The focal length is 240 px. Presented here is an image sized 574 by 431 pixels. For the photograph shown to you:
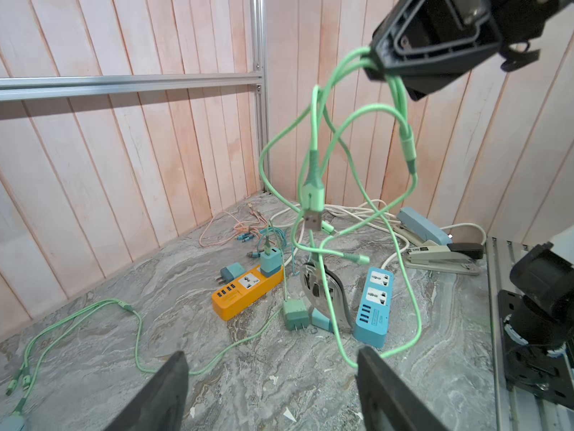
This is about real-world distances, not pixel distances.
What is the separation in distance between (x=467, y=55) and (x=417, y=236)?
55.4cm

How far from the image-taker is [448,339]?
1.338 feet

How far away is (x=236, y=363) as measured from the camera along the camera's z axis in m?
0.368

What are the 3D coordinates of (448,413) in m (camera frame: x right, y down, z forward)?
(0.208, 0.239, 0.319)

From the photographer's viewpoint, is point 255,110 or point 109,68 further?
point 255,110

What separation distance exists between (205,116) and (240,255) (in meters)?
0.401

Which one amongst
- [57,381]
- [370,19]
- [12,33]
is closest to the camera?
[57,381]

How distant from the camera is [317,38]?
700mm

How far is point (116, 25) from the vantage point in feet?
1.573

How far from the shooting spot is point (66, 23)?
0.417m

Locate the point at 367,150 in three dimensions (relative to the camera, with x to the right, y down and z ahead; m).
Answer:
(0.239, -0.183, 0.748)

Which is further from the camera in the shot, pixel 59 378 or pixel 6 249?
pixel 6 249

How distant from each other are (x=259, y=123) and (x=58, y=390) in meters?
0.814

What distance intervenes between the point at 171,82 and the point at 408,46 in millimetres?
580

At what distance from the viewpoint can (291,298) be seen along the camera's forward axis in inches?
18.85

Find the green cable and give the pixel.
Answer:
(310, 149)

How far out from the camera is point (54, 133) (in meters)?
0.435

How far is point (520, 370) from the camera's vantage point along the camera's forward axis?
358 mm
